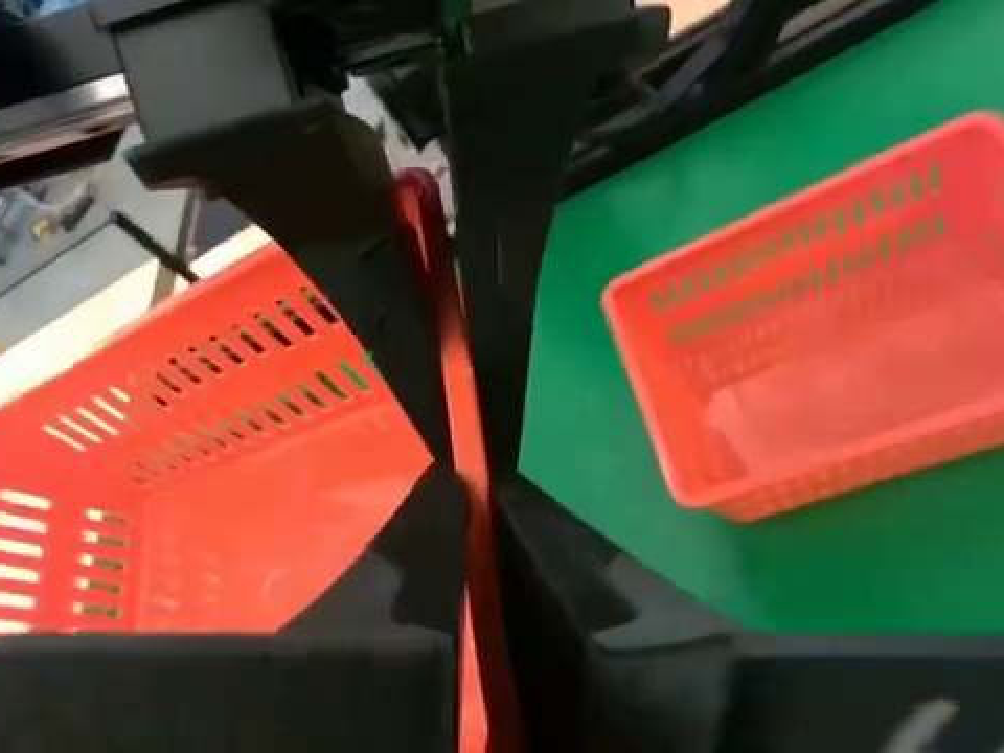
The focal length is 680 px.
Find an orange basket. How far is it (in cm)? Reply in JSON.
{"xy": [848, 337], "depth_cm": 27.4}
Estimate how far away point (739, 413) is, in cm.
28.6
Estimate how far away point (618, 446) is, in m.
0.311
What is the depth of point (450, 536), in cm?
7.8
